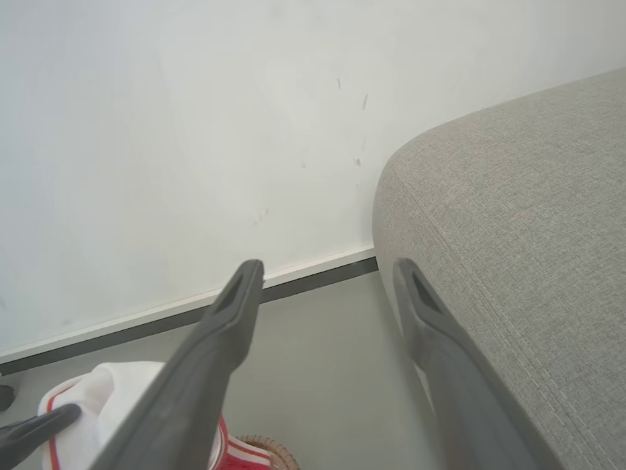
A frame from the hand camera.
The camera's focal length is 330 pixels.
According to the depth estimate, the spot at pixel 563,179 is 22 centimeters from the camera.
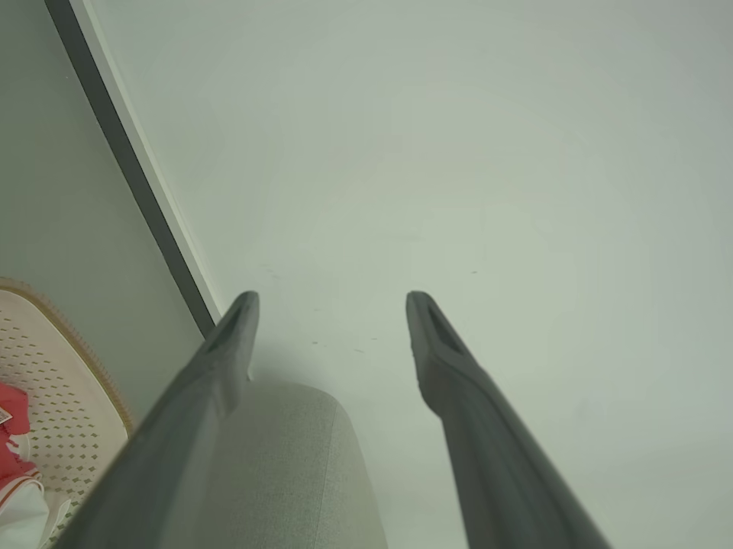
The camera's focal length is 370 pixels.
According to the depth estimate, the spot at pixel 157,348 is 67 centimeters from the camera.
